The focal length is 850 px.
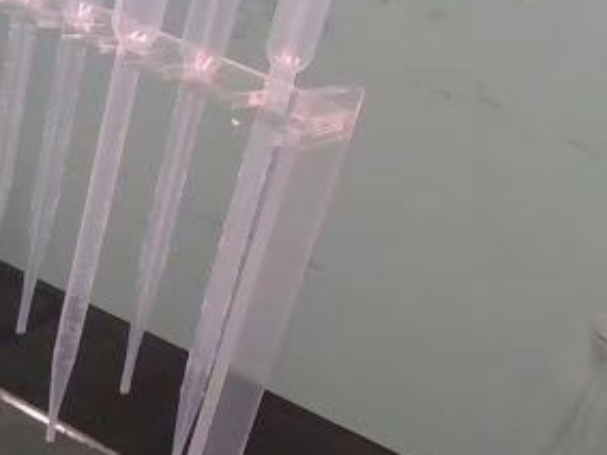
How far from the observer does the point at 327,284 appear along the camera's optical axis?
0.714 metres

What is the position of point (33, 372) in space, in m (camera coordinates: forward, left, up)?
(0.406, 0.130, -0.070)

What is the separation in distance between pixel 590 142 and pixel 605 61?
0.057m

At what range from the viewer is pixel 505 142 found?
63.6cm

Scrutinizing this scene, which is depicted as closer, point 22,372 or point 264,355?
point 264,355

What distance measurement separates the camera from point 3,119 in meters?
0.306

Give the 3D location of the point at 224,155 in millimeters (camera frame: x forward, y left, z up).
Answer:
(707, 64, 57)

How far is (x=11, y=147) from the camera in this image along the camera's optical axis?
0.312 m

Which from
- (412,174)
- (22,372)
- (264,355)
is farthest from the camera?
(412,174)

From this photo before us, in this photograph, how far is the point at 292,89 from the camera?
0.265 m

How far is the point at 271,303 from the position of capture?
0.927 ft

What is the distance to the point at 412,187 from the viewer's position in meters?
0.672

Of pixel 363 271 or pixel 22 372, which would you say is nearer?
pixel 22 372

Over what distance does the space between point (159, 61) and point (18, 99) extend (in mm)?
69

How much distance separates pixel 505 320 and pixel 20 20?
468 millimetres

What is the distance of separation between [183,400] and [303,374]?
1.471 feet

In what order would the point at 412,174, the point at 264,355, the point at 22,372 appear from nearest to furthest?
1. the point at 264,355
2. the point at 22,372
3. the point at 412,174

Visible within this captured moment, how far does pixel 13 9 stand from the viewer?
0.287 meters

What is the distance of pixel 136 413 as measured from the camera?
39.9 cm

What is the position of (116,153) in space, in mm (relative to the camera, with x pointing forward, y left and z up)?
(283, 61, 23)

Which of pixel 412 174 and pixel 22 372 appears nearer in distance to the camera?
pixel 22 372

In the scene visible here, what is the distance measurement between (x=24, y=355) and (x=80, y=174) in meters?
0.285

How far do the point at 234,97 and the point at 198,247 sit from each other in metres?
0.469
